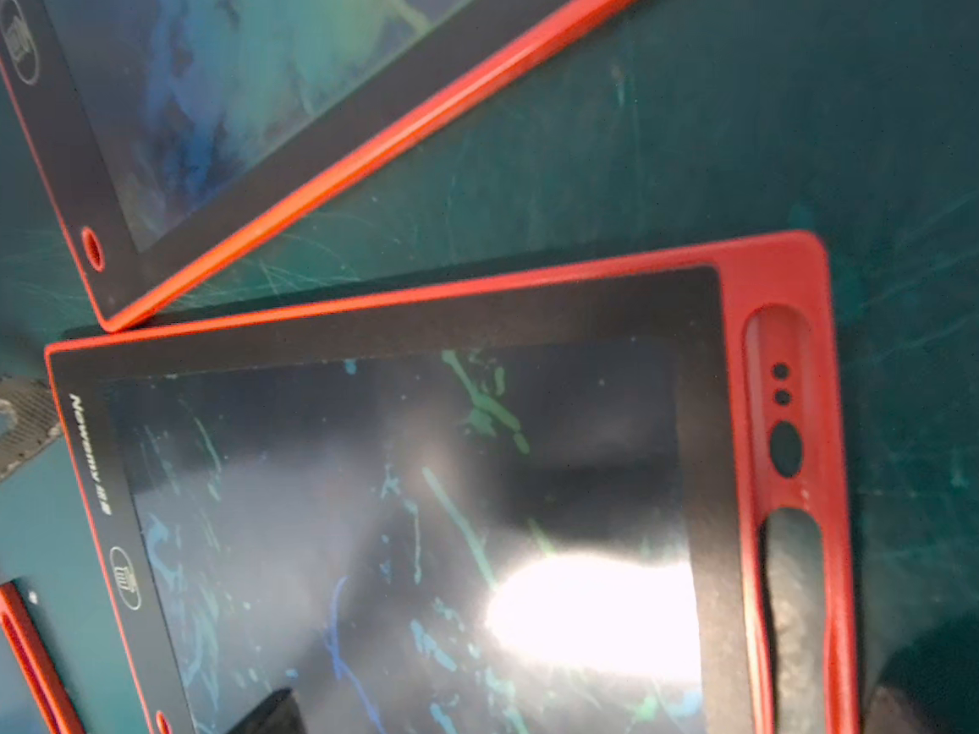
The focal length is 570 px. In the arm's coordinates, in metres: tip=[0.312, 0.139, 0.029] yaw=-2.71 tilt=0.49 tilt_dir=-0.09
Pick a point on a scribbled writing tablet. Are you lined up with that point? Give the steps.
Scribbled writing tablet: at (417, 587)
Going straight down, the gripper lands at: (615, 659)
Gap right in the picture ≈ -0.049 m
Gap up in the picture ≈ 0.003 m
Picture right, in the arm's axes = (cos(yaw), sin(yaw)) = (cos(-2.71), sin(-2.71)) = (-0.908, -0.418)
Picture up, in the arm's axes = (-sin(yaw), cos(yaw)) = (0.418, -0.908)
Move = gap right * picture right + gap up * picture up = -0.049 * (-0.908, -0.418) + 0.003 * (0.418, -0.908) = (0.046, 0.018) m
New position = tip + move = (0.312, 0.139) + (0.046, 0.018) = (0.358, 0.157) m
Distance to move = sqrt(0.046^2 + 0.018^2) = 0.049 m
Lined up (within 0.02 m)? 0.049 >= 0.02, so no
